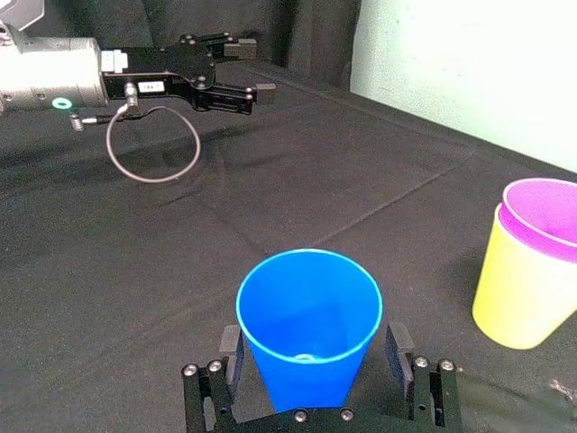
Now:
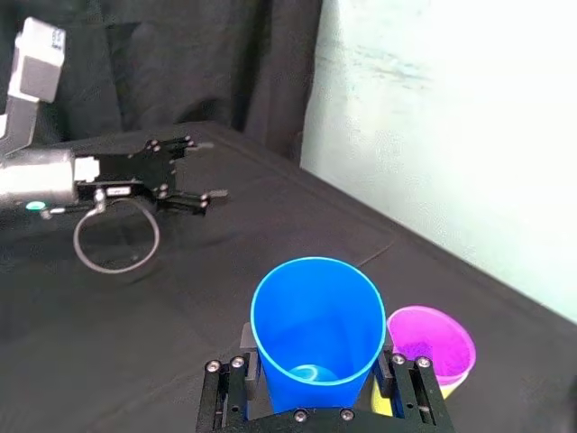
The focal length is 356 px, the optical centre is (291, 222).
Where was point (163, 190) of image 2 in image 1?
[202, 81]
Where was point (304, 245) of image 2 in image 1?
[364, 161]
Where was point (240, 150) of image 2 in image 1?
[283, 80]
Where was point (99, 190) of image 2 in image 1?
[130, 84]
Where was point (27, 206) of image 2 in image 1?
[53, 102]
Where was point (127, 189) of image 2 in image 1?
[161, 85]
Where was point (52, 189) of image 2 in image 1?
[78, 84]
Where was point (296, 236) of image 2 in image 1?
[353, 153]
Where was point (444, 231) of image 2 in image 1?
hidden
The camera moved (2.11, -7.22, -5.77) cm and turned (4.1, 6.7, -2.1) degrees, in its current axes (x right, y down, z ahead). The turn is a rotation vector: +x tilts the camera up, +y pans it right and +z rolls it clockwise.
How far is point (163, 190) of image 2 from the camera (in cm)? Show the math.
In image 1: (202, 81)
Lens distortion: small
With the camera's turn undone = (202, 81) rotated by (-4.1, -6.7, 2.1) degrees = (164, 101)
Parallax in y = 101 - 190 = -89 px
Pixels from centre = 101 - 222 = -121 px
Depth = (focal length * move down - pixels from centre * move ahead) / parallax = (356 * (-7.22) - (-121) * (-5.77)) / (-89) = (-2570.32 - 698.17) / (-89) = -3268.49 / (-89) = 36.7 cm
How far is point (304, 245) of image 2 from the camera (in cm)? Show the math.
In image 1: (364, 161)
Lens distortion: small
With the camera's turn undone = (364, 161) rotated by (-4.1, -6.7, 2.1) degrees = (323, 190)
Parallax in y = 190 - 245 = -55 px
Pixels from centre = 190 - 222 = -32 px
Depth = (focal length * move down - pixels from centre * move ahead) / parallax = (356 * (-7.22) - (-32) * (-5.77)) / (-55) = (-2570.32 - 184.64) / (-55) = -2754.96 / (-55) = 50.1 cm
